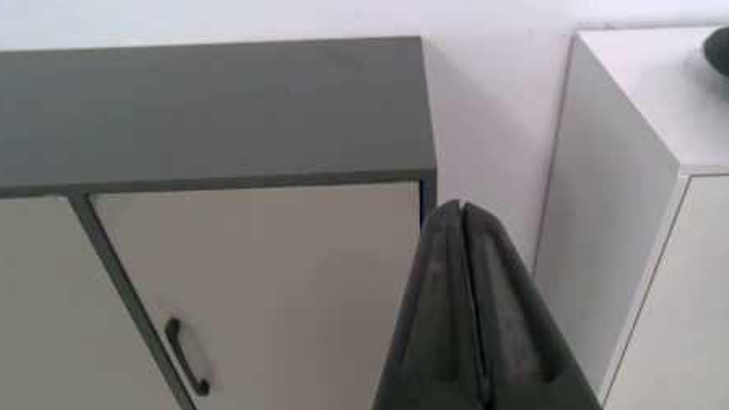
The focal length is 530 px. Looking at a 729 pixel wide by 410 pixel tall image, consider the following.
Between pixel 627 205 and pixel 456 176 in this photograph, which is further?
pixel 456 176

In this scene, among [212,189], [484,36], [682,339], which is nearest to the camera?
[212,189]

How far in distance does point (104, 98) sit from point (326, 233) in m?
0.259

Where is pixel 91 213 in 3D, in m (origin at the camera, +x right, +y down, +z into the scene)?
(-0.198, 0.007, 0.413)

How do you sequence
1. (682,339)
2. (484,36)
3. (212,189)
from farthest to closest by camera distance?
1. (484,36)
2. (682,339)
3. (212,189)

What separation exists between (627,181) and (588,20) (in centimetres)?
23.0

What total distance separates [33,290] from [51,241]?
0.214 ft

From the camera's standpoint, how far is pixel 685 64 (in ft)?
1.660

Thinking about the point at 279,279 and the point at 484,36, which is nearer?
the point at 279,279

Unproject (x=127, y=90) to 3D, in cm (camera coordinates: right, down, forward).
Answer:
(-21.9, -10.5, 53.1)

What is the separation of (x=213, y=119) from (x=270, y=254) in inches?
4.99

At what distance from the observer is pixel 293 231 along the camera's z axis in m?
0.410

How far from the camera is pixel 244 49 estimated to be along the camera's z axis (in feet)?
1.974

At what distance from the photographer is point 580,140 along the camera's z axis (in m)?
0.583

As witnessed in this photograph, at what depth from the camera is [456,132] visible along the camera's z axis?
2.242ft

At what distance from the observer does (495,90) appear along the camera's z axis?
0.648 meters

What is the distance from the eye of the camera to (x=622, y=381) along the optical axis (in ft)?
1.711

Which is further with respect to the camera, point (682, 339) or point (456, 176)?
point (456, 176)

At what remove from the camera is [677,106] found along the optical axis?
437 mm

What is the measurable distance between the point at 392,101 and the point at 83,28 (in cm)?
37.0

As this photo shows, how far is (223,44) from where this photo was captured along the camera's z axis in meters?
0.620

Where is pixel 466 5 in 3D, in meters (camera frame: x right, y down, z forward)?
(0.111, -0.216, 0.591)

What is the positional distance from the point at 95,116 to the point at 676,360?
58.7cm
